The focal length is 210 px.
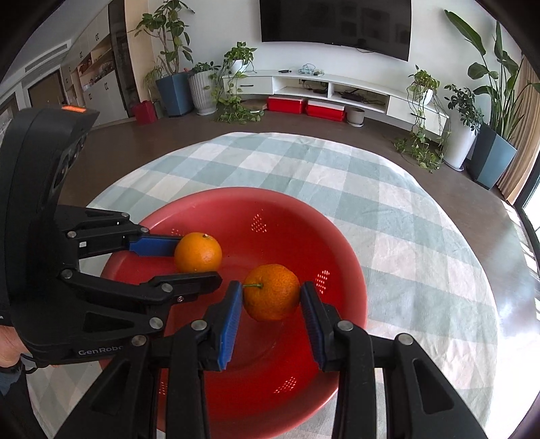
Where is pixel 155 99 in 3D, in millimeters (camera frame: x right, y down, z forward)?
(-1557, -1820, 2024)

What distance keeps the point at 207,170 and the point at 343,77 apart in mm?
1909

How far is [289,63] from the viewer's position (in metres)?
1.51

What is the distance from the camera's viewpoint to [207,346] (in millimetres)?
67

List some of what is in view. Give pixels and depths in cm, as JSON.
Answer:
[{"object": "short stem", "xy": [258, 285], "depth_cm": 11.8}]

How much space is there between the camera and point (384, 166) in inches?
12.09

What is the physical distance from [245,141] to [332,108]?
1.64m

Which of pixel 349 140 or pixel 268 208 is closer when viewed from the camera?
pixel 268 208

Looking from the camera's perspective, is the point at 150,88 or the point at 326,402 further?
the point at 150,88

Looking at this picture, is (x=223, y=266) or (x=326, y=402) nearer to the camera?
(x=326, y=402)

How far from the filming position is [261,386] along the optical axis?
11.3 cm

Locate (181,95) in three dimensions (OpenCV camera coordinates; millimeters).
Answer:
(-1017, -1585, 1806)

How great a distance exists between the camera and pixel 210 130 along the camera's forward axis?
162.2 cm

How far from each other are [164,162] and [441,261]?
0.46 m

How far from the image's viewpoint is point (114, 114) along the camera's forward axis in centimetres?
235.3

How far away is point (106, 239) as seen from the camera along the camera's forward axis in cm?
11.5

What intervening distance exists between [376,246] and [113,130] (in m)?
3.76

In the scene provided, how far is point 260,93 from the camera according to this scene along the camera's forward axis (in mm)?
1583
